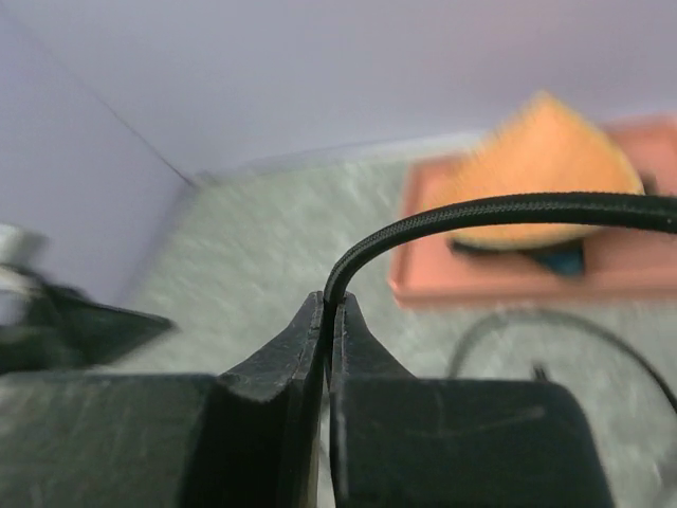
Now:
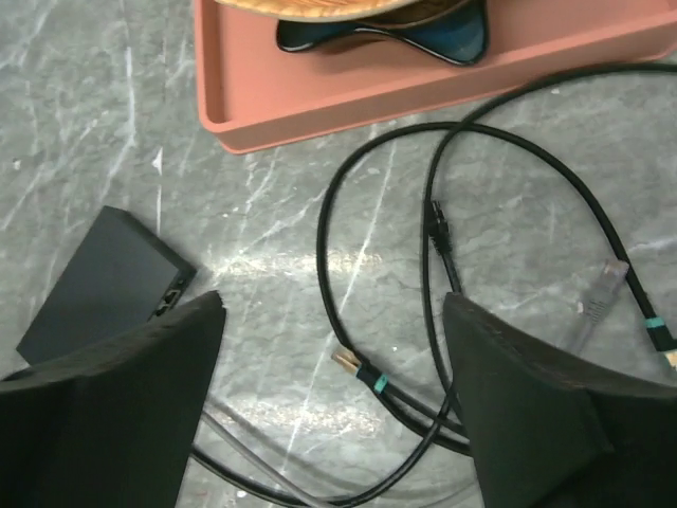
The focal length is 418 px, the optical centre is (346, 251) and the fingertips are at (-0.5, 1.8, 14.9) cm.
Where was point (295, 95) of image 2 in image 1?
[451, 278]
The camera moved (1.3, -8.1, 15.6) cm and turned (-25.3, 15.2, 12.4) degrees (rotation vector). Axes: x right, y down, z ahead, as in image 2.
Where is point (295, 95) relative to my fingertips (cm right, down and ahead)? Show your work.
In image 1: (451, 278)
Lens distortion: small
Without the rotation = (451, 278) rotated by (25.3, -15.2, -12.4) degrees = (323, 75)
Shift in x = 323 − 295 = 28 px
Pixels from centre = 323 − 346 = -23 px
Depth = (focal length × move right − pixels from centre × move ahead) / shift = (418 × 1.3 − (-23) × 15.6) / 28 = (543.4 − (-358.8)) / 28 = 902.2 / 28 = 32.2 cm
Right of the camera = (x − centre x) × depth / focal length = (295 − 346) × 32.2 / 418 = -3.9 cm
Down from the camera = (y − centre y) × depth / focal length = (95 − 251) × 32.2 / 418 = -12.0 cm
From the fingertips = (right, down, depth) − fingertips = (-3.9, -12.0, 32.2) − (-0.5, 1.8, 14.9) = (-3.4, -13.8, 17.3) cm
If I closed now, would that point be between the fingertips? no
